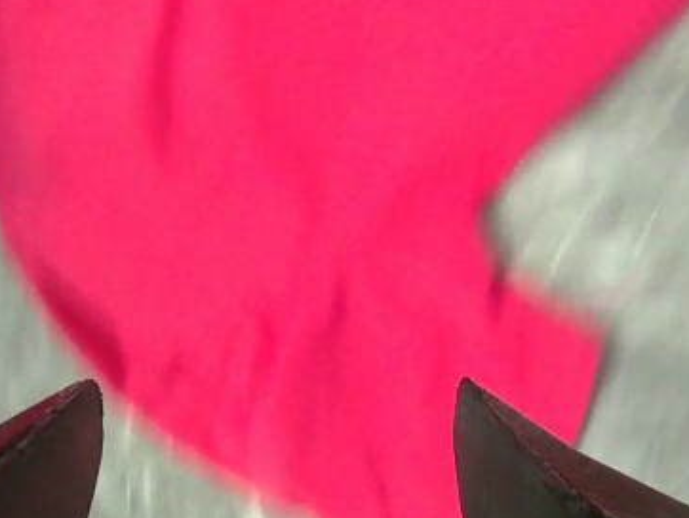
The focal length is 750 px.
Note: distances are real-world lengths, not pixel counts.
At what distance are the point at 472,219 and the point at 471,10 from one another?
78mm

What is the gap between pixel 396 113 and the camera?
302 mm

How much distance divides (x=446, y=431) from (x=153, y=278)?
160 mm

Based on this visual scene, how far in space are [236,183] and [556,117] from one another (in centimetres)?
13.8

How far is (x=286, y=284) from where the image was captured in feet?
1.105

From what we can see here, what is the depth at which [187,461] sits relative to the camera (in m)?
0.383

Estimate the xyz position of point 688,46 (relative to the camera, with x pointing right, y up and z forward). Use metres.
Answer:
(0.115, 0.071, 0.261)

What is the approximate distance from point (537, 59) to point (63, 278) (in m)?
0.263

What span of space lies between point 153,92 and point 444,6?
139 mm

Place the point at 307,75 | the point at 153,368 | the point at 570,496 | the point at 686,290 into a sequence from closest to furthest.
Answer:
the point at 570,496, the point at 686,290, the point at 307,75, the point at 153,368

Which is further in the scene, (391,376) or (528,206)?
(391,376)

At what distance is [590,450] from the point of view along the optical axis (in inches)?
11.60

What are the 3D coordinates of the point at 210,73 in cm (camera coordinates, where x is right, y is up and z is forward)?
(-5.9, 8.1, 33.1)

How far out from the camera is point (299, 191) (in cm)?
32.5

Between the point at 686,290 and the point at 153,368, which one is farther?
the point at 153,368

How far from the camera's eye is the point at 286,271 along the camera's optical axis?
335mm

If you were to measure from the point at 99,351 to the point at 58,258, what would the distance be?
0.055m

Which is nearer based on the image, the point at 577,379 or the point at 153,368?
the point at 577,379

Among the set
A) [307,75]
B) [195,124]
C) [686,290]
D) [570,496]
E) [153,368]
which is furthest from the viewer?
[153,368]

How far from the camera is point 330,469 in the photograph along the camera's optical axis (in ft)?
1.128

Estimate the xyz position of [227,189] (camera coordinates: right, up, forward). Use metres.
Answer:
(-0.053, 0.031, 0.339)

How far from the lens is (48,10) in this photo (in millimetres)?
366

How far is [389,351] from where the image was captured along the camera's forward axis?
0.321 metres
